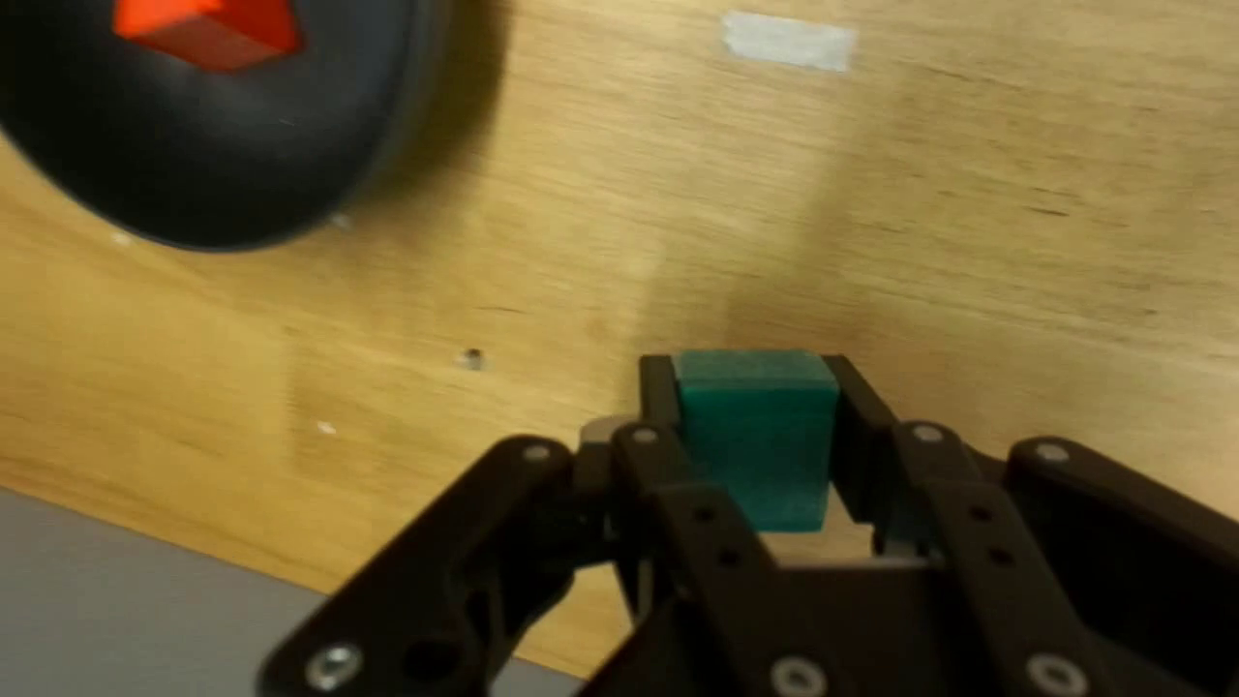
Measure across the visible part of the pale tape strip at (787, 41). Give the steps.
Real span ≈ 4.1 cm
Edge pixels: (723, 32), (851, 51)
Span in the image = √((851 - 723)² + (51 - 32)²) = 129 px
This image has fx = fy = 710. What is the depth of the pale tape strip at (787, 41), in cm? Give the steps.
Distance = focal length · real span / span in the image = 710 · 4.1 / 129 = 22.6 cm
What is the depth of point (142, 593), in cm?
35.0
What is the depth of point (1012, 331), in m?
0.244
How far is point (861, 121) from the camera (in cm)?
23.2
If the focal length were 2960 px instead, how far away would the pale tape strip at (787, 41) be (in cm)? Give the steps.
Distance = focal length · real span / span in the image = 2960 · 4.1 / 129 = 94.1 cm
